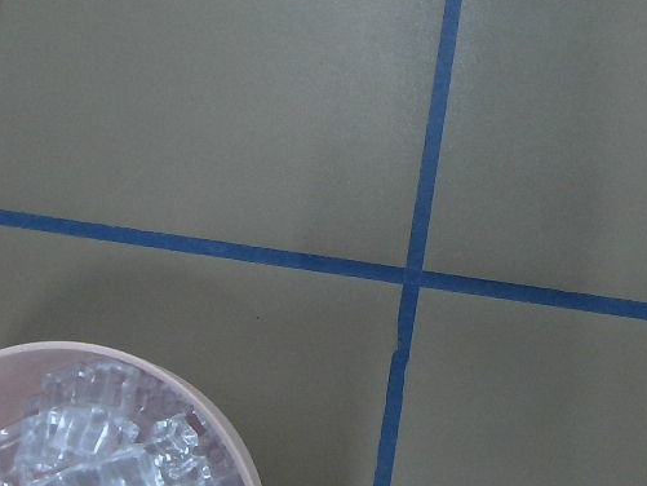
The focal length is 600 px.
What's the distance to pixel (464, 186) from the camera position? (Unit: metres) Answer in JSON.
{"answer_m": 0.362}

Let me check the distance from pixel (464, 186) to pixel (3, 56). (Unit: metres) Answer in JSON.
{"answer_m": 0.318}

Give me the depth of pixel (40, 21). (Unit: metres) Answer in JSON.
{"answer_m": 0.413}

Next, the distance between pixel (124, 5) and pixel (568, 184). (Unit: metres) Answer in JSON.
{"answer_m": 0.309}

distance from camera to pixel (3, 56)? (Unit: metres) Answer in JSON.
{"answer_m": 0.413}

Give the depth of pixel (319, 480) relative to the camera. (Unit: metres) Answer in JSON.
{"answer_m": 0.349}

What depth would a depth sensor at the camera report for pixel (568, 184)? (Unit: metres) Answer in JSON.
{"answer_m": 0.354}

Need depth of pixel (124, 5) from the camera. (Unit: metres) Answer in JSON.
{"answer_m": 0.407}

